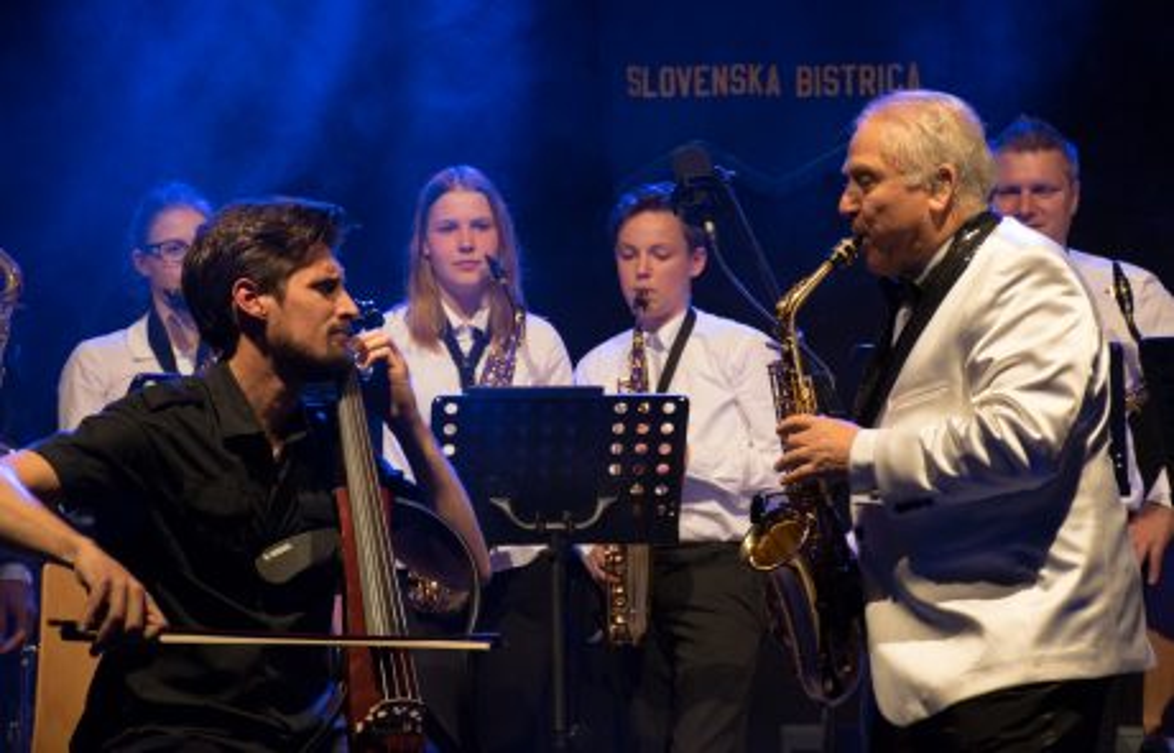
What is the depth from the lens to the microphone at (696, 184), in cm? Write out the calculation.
Edges: (694, 141), (704, 228)
True span parallel to the image plane ≈ 32.8 cm
Apparent span = √((704 − 694)² + (228 − 141)²) = 88 px
Focal length ≈ 1860 px
Depth = focal length × true span ÷ apparent span = 1860 × 32.8 ÷ 88 = 693.3 cm
